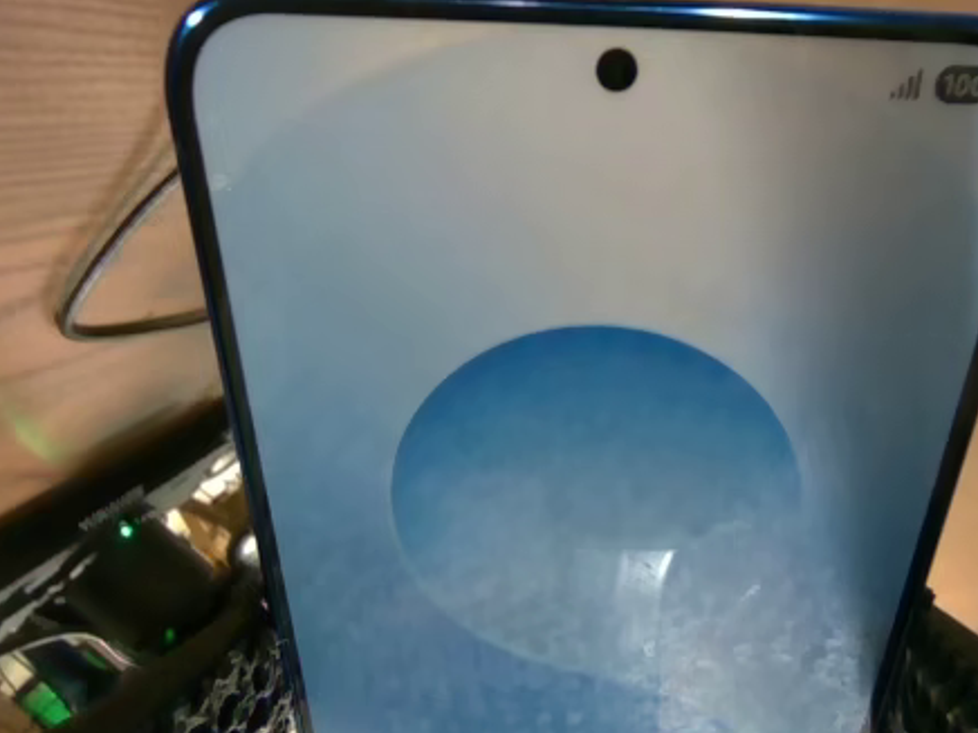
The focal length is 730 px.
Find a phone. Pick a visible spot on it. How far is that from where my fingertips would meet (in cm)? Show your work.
Where the fingertips would meet: pixel (588, 637), depth ≈ 9.5 cm
Phone: pixel (613, 234), depth ≈ 7.2 cm
Ahead = object depth - fingertip depth = 7.2 - 9.5 = -2.3 cm
Right of the fingertips ≈ 0.3 cm
Down from the fingertips ≈ -4.8 cm
Straight-line distance = √(ahead² + right² + down²) = √((-2.3)² + 0.3² + (-4.8)²) = 5.3 cm
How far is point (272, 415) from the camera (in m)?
0.08
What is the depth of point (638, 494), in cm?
8.4
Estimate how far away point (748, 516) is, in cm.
8.4
